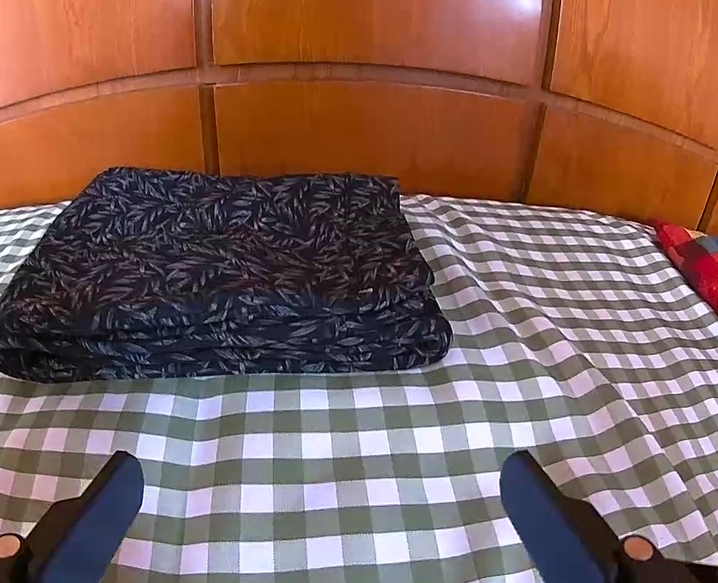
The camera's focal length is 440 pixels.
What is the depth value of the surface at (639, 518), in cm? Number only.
17.2
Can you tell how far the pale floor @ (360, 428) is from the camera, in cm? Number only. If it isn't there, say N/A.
N/A
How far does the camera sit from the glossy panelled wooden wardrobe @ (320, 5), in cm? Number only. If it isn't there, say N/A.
39.8
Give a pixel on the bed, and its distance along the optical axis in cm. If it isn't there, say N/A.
(320, 499), 17.7 centimetres
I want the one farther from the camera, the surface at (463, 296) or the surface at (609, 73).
surface at (609, 73)
